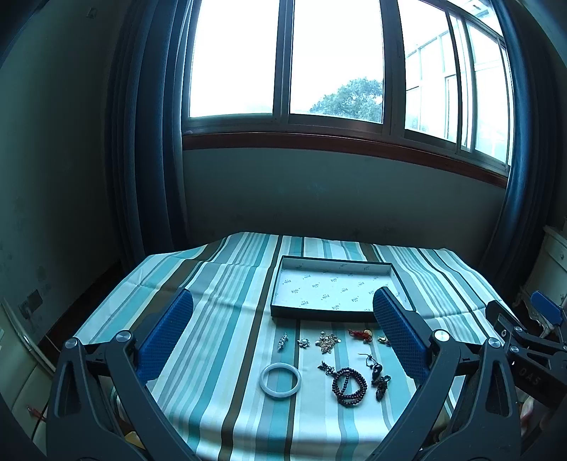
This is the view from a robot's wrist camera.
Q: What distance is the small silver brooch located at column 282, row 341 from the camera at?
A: roughly 375 millimetres
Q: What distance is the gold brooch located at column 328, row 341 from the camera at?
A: roughly 376 millimetres
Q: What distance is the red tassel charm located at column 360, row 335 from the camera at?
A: roughly 384 millimetres
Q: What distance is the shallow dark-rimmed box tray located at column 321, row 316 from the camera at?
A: roughly 424 millimetres
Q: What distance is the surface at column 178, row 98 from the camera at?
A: roughly 784 millimetres
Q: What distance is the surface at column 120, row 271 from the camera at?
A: roughly 1316 millimetres
